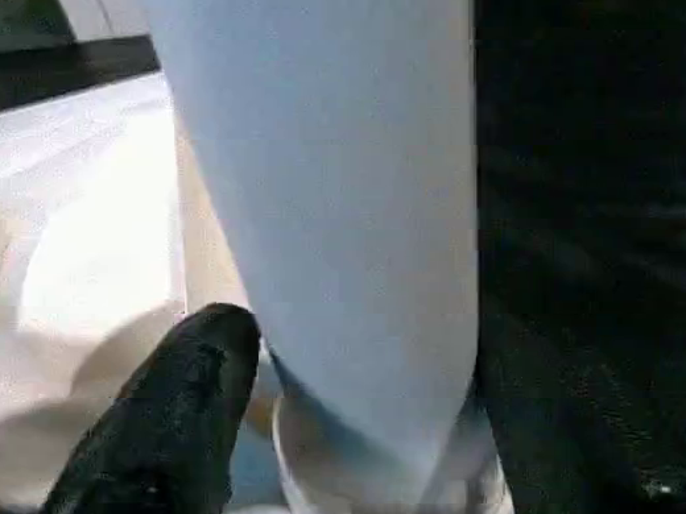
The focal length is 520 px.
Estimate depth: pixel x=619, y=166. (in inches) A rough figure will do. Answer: 10 inches.
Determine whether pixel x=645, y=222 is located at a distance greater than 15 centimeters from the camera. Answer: yes
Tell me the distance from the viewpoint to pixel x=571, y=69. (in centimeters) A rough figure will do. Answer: Around 36 centimeters.
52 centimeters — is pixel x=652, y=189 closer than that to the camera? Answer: yes
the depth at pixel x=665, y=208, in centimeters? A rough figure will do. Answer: Around 23 centimeters.
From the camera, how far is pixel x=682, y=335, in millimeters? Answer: Its depth is about 180 millimeters.
